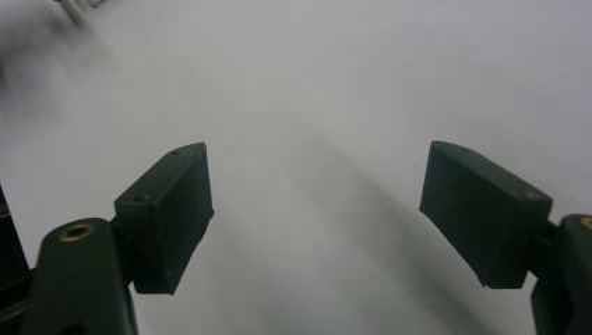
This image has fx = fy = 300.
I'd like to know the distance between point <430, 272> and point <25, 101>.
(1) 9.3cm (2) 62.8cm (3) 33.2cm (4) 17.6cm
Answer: 3
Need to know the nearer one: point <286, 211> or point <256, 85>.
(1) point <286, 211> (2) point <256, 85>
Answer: 1
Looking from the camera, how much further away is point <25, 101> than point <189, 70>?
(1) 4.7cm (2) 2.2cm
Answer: 1
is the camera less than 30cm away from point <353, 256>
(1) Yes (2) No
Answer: 1
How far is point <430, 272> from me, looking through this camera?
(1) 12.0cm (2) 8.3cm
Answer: 1
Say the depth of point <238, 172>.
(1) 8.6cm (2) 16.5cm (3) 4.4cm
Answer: 2
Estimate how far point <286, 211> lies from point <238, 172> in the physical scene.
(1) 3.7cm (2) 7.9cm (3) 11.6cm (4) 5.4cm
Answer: 1
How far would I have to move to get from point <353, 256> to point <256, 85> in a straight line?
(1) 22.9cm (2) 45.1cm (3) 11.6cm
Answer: 3
